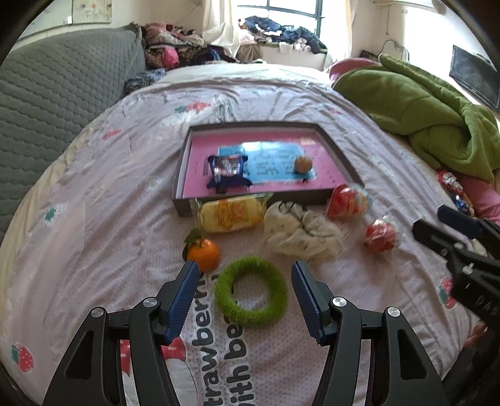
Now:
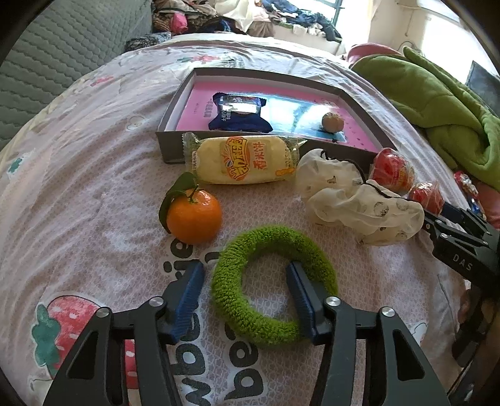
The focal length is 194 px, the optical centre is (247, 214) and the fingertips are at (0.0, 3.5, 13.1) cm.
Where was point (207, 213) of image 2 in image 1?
[209, 253]
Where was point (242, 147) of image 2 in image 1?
[228, 208]
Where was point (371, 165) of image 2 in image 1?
[328, 199]
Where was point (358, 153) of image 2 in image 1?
[318, 192]
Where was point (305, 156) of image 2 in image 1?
[268, 209]
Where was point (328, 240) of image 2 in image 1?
[287, 262]
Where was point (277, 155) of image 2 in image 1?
[251, 209]
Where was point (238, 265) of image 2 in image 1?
[228, 281]
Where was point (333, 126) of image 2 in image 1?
[302, 168]
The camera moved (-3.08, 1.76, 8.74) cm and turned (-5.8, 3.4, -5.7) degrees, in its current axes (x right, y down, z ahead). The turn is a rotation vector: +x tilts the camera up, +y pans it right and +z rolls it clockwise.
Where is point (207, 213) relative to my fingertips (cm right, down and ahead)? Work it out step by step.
Same point in image 1: (209, 253)
Lens distortion: too large to triangulate
Depth ≈ 12.0 cm
Right of the camera = (x - centre x) × depth / focal length = (207 - 247) × 12.0 / 194 = -2.5 cm
Down from the camera = (y - centre y) × depth / focal length = (213 - 214) × 12.0 / 194 = -0.1 cm
From the fingertips = (right, down, depth) - fingertips = (-2.5, -0.1, 12.0) - (0.0, 3.5, 13.1) = (-2.5, -3.6, -1.1) cm
Is that point where the fingertips would close? no
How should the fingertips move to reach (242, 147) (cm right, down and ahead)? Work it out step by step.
Same point in image 1: (228, 208)
Lens distortion: small
With the camera's turn undone = (228, 208) rotated by (5.8, -3.4, 5.7) degrees = (218, 186)
Parallax in y = 186 - 147 = 39 px
Pixels from centre = 186 - 214 = -28 px
Depth = (focal length × move down - pixels from centre × move ahead) / parallax = (194 × 1.76 - (-28) × 8.74) / 39 = (341.44 - (-244.72)) / 39 = 586.16 / 39 = 15.0 cm
Right of the camera ≈ -0.4 cm
Down from the camera ≈ -5.4 cm
From the fingertips = (right, down, depth) - fingertips = (-0.4, -5.4, 15.0) - (0.0, 3.5, 13.1) = (-0.4, -8.9, 1.9) cm
Is that point where the fingertips would close? no
